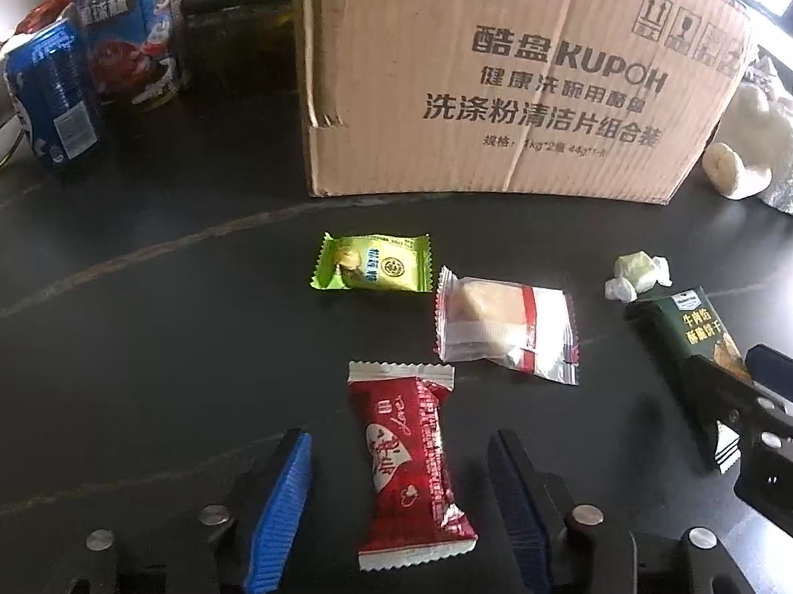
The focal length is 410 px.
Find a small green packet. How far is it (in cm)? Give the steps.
Position in the image: (351, 261)
Edge pixels: (317, 260), (430, 263)
Size in the image = √((430 - 317)² + (263 - 260)²) = 113 px
Physical size ≈ 4.6 cm
Distance = focal length × physical size / size in the image = 410 × 4.6 / 113 = 16.7 cm
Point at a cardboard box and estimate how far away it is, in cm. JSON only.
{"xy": [480, 45], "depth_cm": 13.0}
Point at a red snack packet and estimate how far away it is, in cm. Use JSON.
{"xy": [418, 521], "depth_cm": 10.7}
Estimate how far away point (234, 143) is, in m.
0.224
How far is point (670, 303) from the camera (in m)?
0.164
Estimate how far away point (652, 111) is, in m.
0.159
